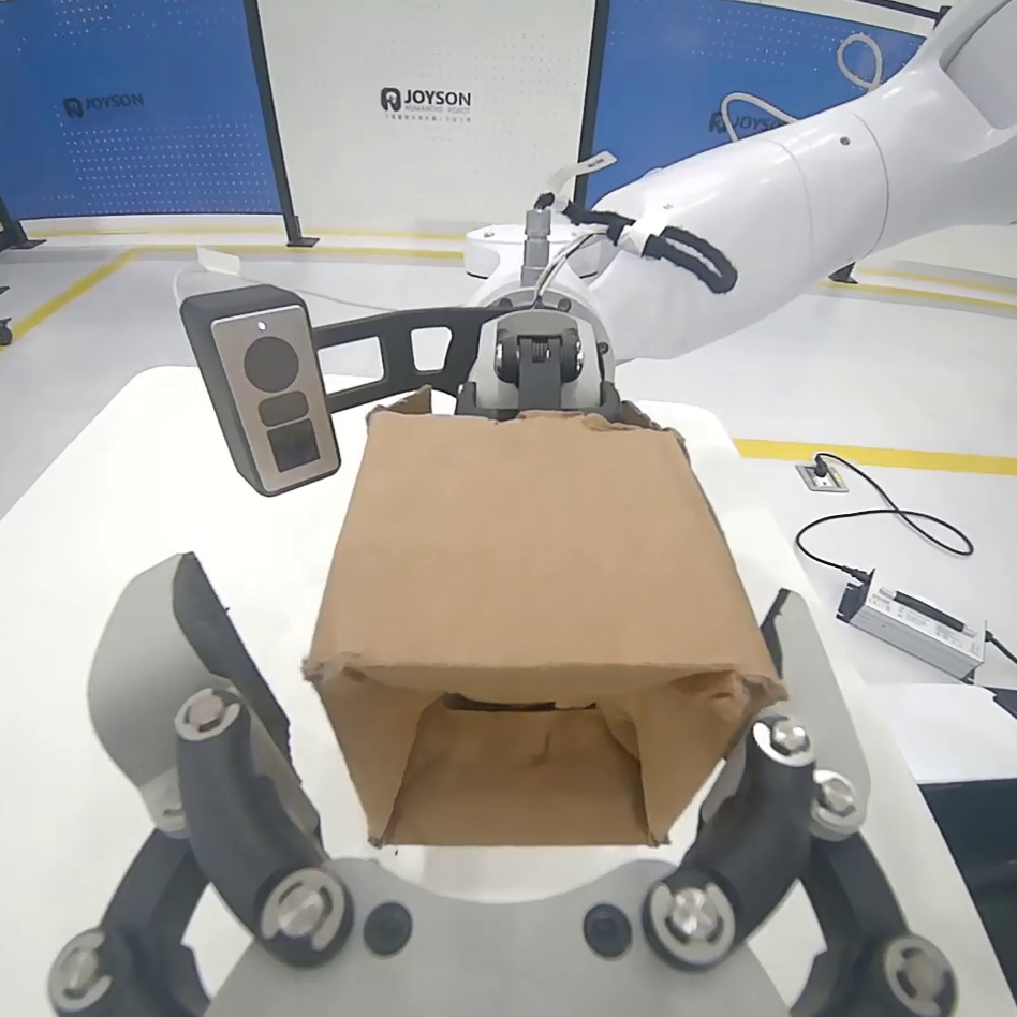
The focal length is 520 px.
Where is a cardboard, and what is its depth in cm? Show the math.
Location: (538, 654)
Edges: (319, 618), (754, 618)
Span in the image = 754 - 319 = 435 px
Real span ≈ 7.6 cm
Distance from the camera = focal length · real span / span in the image = 520 · 7.6 / 435 = 9.1 cm
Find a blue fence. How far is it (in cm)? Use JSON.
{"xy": [99, 104], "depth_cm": 208.0}
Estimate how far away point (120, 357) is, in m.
1.718
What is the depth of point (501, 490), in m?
0.110
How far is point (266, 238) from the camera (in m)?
2.562
